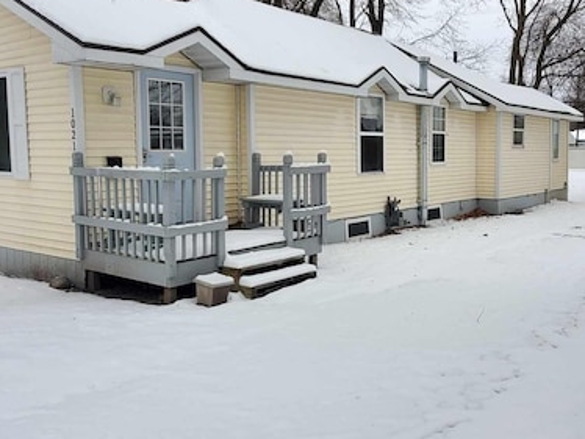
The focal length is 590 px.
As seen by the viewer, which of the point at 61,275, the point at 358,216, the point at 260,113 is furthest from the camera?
the point at 358,216

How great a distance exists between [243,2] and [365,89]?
3009 mm

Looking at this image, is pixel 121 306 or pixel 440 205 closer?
pixel 121 306

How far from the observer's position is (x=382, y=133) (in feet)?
37.4

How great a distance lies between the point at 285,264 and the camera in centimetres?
738

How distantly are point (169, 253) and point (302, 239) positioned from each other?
88.0 inches

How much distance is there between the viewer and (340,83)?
9735 millimetres

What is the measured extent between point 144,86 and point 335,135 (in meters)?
3.86

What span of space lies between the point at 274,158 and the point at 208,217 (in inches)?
64.5

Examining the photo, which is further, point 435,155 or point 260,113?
point 435,155

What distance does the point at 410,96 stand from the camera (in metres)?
11.4

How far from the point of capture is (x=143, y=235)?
6484 mm

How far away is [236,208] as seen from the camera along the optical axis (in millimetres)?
8946

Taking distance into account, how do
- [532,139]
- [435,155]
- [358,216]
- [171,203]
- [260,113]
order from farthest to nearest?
[532,139] > [435,155] > [358,216] > [260,113] > [171,203]

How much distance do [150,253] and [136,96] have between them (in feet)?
6.96

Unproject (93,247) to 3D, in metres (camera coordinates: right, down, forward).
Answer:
(-2.29, 0.32, 7.17)

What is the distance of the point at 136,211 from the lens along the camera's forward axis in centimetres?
670

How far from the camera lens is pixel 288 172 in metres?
7.75

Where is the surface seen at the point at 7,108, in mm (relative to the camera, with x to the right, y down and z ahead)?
(-3564, -1410, 7841)

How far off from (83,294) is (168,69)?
9.69ft

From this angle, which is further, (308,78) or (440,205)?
(440,205)

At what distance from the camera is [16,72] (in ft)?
24.8

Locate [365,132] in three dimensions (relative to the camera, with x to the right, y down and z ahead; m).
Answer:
(1.39, -1.67, 11.05)
